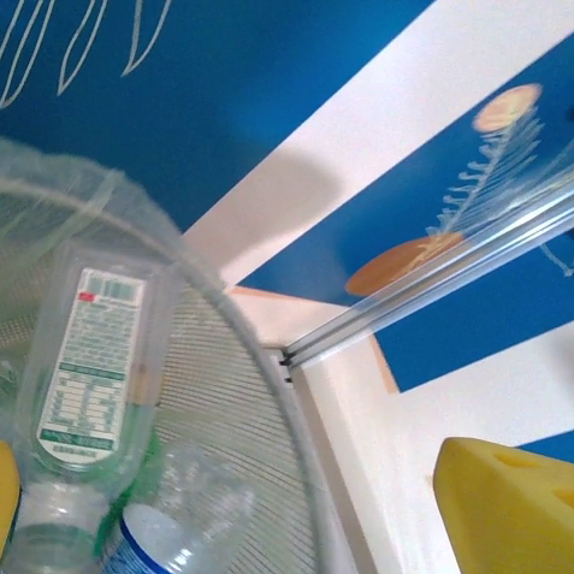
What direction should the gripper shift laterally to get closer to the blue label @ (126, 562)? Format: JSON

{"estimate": "left"}

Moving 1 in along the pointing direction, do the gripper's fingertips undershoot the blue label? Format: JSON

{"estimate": true}

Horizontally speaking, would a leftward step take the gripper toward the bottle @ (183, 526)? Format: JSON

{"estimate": true}

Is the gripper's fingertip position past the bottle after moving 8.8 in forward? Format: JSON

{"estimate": true}

